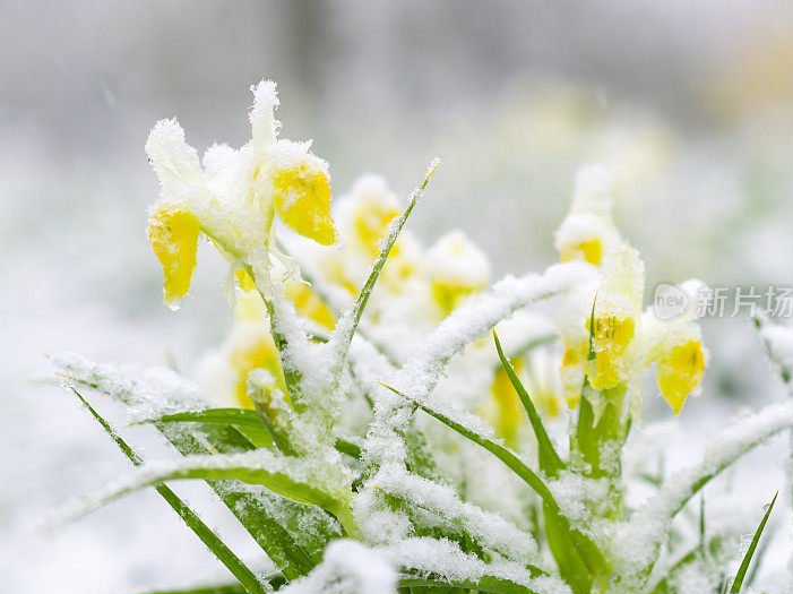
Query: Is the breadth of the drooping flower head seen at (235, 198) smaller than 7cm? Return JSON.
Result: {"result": true}
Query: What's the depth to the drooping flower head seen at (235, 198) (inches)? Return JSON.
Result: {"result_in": 10.8}
